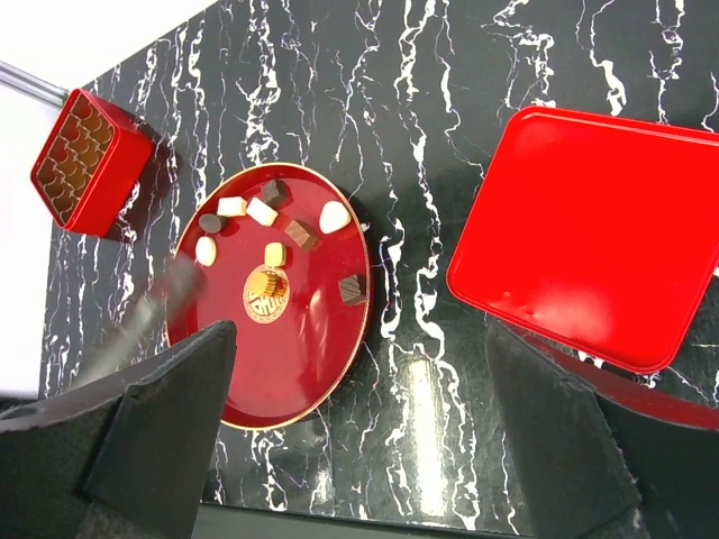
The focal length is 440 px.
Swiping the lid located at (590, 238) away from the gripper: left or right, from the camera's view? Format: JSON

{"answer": "right"}

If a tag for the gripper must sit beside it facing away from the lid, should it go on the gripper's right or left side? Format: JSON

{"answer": "left"}

